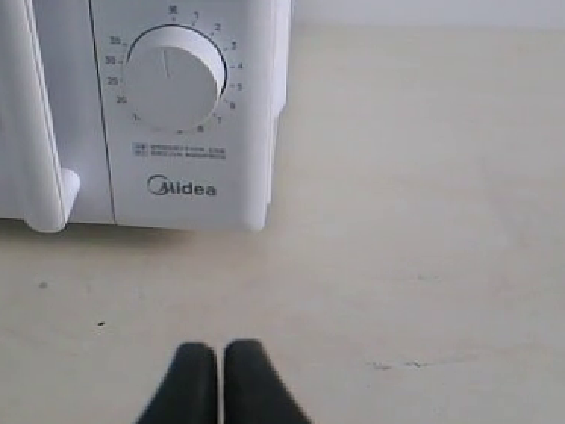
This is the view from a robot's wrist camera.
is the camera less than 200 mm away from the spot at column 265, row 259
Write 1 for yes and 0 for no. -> 0
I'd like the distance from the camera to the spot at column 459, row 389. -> 342 mm
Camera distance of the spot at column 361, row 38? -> 645 mm
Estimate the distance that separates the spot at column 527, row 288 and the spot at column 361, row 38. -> 317 mm
